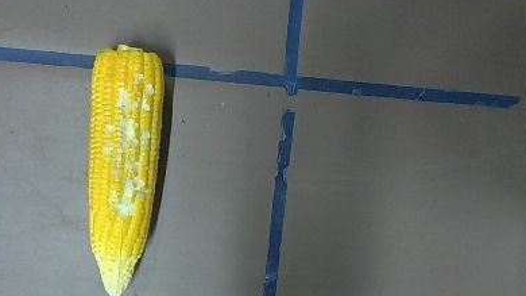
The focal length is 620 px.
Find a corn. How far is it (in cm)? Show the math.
Location: (128, 73)
Opposite edges: (89, 169), (156, 174)
Span in the image = √((156 − 89)² + (174 − 169)²) = 67 px
Real span ≈ 4.8 cm
Depth = focal length × real span ÷ span in the image = 620 × 4.8 ÷ 67 = 44.4 cm
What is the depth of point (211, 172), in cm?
48.8
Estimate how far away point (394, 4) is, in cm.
48.0
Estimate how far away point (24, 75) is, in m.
0.470
